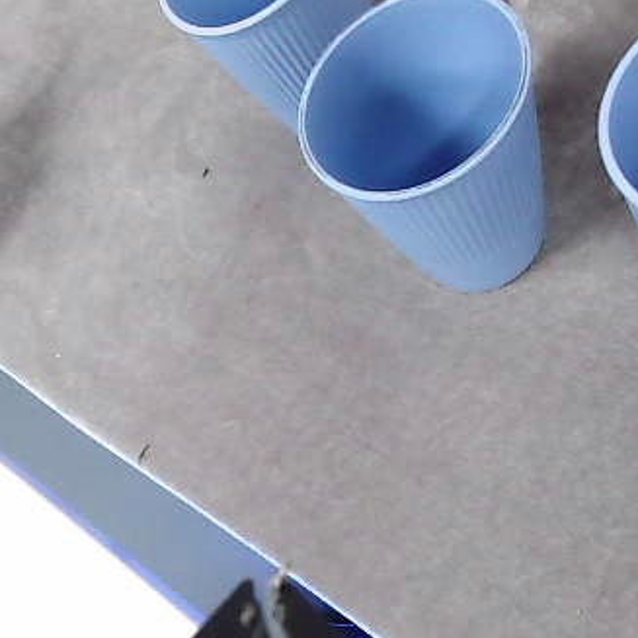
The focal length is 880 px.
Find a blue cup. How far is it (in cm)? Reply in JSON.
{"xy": [416, 127], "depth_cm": 37.2}
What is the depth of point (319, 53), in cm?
37.7
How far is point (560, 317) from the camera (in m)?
0.371
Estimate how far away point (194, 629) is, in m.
0.416
